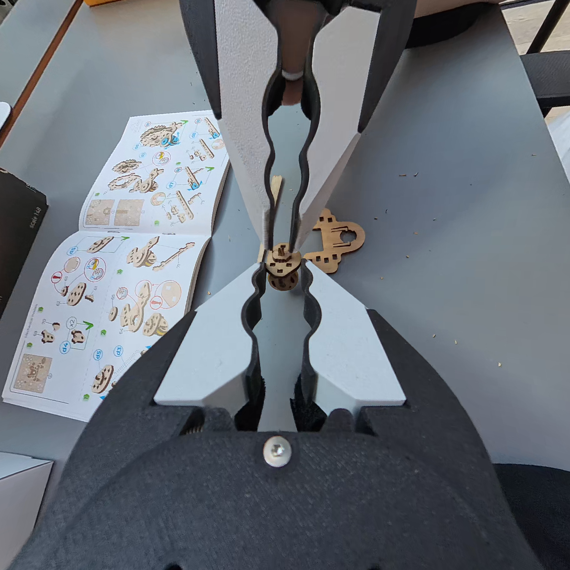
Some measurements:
[request] The spot at (327, 111) closer than the spot at (507, 450)?
[reply] yep
[request] i need the depth for the spot at (482, 186)
A rough figure will do.
[reply] around 7in
[request] How far would I have to move to get from the spot at (327, 111) to the spot at (482, 186) in a straight line? A rough figure will do.
[reply] around 6in
[request] distance from camera to the spot at (93, 244)? A rough figure will do.
[reply] around 8in
[request] Estimate the real-world distance between the spot at (93, 244) and the spot at (548, 237). A rough figure will do.
[reply] around 14in
